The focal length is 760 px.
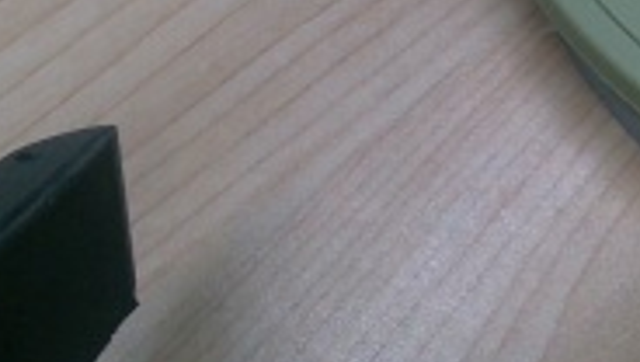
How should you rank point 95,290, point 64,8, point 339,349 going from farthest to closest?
1. point 64,8
2. point 339,349
3. point 95,290

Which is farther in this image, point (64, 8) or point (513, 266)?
point (64, 8)

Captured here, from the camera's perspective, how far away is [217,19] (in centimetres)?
13.4

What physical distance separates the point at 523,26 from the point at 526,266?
4.2 cm

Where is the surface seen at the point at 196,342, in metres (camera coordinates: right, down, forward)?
(-0.017, 0.022, 0.110)

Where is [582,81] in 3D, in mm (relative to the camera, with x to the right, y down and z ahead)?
(43, -16, 118)

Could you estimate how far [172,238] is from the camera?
0.117 meters

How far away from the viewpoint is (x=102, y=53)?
134mm

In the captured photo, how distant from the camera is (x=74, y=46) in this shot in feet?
0.445

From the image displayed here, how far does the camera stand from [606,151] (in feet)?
0.369

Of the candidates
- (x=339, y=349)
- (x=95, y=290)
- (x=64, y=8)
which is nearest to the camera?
(x=95, y=290)

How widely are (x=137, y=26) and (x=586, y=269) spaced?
86 millimetres

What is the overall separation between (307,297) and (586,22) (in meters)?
0.055

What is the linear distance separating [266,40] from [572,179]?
0.056 metres

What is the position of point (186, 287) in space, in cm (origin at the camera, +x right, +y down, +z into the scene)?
(-1.9, 1.5, 11.4)

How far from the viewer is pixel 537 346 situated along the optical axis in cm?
10.3

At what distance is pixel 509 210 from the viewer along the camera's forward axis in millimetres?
111

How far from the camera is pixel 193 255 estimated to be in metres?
0.116

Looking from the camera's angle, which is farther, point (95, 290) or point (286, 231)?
point (286, 231)

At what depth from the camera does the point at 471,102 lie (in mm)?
120

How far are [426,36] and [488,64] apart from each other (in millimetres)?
12

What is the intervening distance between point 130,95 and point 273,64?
24 millimetres
